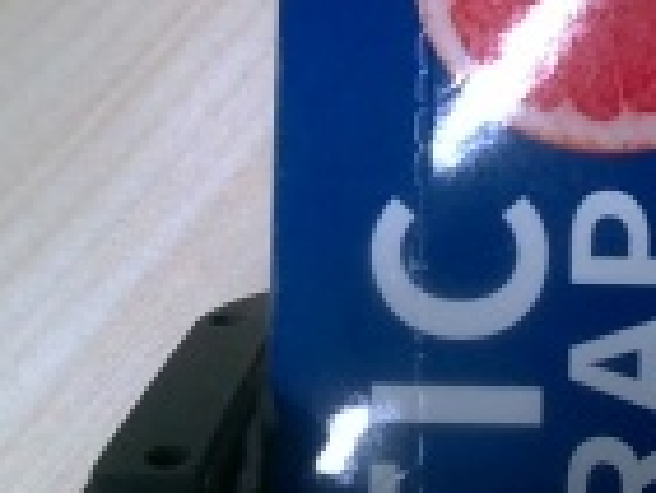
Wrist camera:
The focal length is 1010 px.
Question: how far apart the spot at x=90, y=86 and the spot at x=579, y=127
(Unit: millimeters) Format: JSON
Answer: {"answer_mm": 124}

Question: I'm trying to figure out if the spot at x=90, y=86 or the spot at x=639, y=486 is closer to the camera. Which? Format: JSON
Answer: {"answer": "spot at x=639, y=486"}

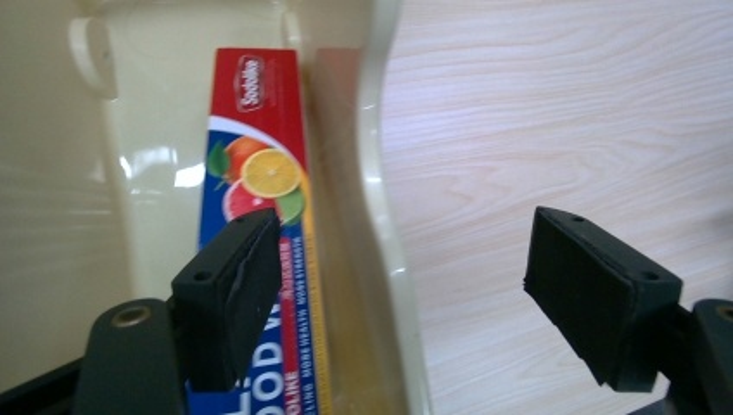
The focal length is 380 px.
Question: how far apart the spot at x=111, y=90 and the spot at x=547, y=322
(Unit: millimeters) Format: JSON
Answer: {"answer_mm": 401}

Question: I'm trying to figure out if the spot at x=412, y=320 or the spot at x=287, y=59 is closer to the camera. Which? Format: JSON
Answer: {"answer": "spot at x=412, y=320"}

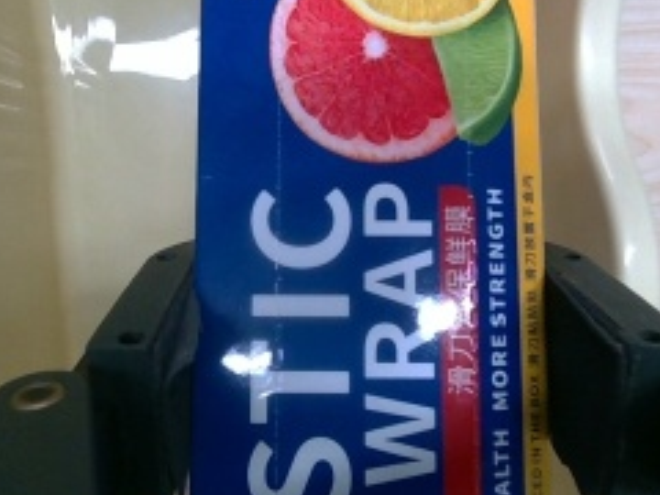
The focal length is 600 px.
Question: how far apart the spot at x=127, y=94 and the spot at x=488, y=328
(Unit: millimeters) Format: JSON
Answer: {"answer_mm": 199}

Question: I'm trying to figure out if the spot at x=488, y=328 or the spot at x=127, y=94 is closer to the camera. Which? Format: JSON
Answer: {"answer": "spot at x=488, y=328"}

